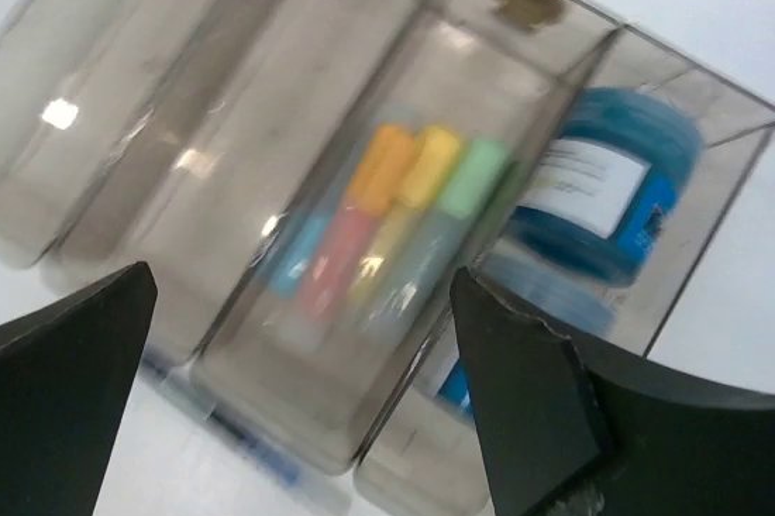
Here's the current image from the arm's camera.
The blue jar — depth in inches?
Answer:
around 9.2 inches
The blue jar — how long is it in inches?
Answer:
around 3.4 inches
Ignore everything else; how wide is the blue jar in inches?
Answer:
around 2.2 inches
